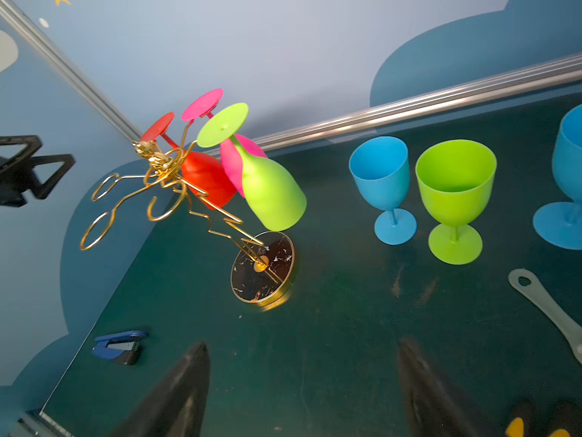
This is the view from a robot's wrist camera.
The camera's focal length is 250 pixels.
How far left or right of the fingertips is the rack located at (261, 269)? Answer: 7.2 centimetres to the left
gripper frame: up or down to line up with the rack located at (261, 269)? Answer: Down
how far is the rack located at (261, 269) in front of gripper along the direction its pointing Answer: About 35.6 centimetres
